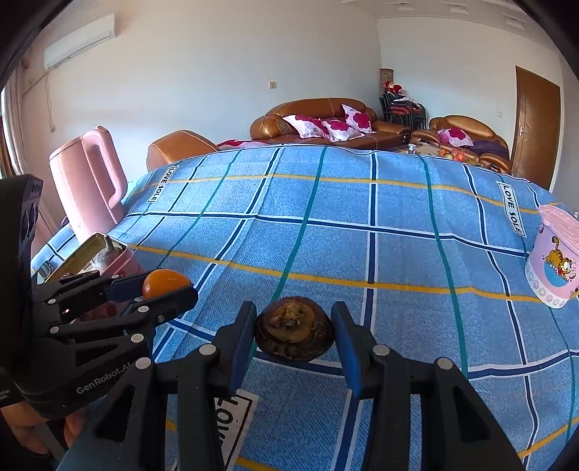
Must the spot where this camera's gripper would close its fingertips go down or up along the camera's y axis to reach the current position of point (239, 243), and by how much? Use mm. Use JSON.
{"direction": "up", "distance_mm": 43}

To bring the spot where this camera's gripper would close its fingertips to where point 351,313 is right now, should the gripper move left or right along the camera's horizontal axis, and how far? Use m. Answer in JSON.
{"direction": "right", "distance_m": 0.045}

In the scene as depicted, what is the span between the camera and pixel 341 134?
6.935ft

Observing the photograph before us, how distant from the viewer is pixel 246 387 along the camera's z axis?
0.410ft

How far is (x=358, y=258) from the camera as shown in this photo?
0.676 feet

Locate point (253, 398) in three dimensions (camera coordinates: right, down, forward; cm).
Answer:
(-2.5, 9.6, 11.8)

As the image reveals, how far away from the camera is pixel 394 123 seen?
295.2cm

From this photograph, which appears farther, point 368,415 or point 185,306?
point 185,306

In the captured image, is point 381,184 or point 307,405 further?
point 381,184

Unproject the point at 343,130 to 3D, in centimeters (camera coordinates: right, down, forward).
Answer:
(56.0, -130.6, 214.5)

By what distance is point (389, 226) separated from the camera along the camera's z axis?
232 millimetres

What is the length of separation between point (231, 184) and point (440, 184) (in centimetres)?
30.4

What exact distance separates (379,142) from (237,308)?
271.4cm

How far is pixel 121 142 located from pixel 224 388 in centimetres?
242.4

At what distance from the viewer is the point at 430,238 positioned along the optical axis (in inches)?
8.29

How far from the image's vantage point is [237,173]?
1.101 ft

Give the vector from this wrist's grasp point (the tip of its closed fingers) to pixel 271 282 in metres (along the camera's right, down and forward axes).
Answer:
(-0.020, -0.007, 0.068)

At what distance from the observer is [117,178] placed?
0.30 metres

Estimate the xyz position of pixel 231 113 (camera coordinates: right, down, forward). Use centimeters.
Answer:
(-67.5, -149.7, 205.6)

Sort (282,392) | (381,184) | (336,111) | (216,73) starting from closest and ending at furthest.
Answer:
(282,392) → (381,184) → (216,73) → (336,111)

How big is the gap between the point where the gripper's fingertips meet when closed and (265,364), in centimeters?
4.8

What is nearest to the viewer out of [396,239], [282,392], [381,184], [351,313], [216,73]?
[282,392]

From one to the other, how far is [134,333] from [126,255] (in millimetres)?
136

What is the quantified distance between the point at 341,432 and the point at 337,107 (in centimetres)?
316.4

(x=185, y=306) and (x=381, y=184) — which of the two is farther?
(x=381, y=184)

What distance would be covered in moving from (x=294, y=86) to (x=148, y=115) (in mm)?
1803

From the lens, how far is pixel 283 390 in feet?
0.40
